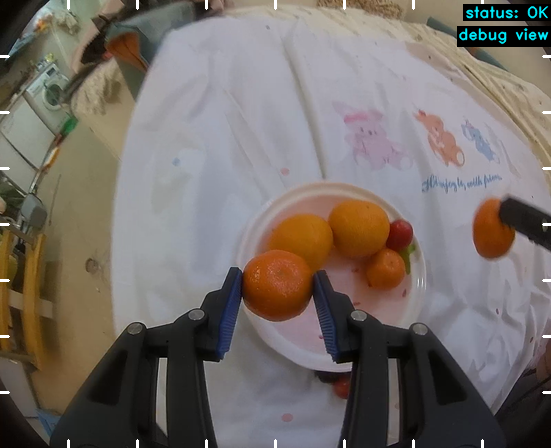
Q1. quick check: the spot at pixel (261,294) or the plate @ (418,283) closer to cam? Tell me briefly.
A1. Closer: the spot at pixel (261,294)

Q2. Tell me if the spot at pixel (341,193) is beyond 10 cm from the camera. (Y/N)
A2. Y

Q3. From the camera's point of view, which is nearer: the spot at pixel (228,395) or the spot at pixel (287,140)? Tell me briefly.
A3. That's the spot at pixel (228,395).

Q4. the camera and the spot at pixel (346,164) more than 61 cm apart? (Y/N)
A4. N

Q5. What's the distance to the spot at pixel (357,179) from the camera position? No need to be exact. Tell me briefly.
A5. 26 cm from the camera.

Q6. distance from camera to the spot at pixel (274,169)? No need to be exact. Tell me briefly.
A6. The depth is 26 cm.

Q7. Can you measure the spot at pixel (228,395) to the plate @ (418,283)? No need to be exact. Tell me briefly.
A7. I'd say 22 cm.

